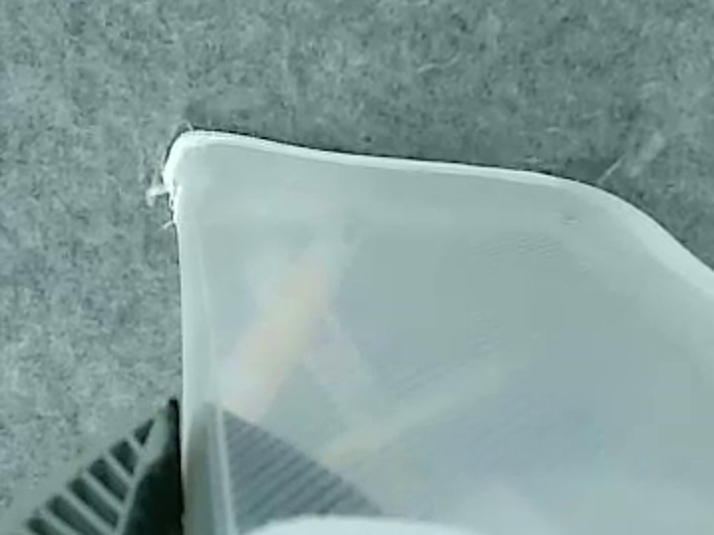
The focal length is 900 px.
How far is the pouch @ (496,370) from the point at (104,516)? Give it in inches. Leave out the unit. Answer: 6.8
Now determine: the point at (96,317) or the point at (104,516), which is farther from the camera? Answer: point at (96,317)
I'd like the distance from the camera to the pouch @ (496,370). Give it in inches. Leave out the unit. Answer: 10.2
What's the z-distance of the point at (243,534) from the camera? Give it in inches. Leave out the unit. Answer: 3.8
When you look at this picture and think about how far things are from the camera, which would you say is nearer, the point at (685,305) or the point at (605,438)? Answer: point at (605,438)
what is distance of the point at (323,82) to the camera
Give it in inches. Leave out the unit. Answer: 10.7
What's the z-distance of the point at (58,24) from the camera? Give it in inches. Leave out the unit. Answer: 10.1
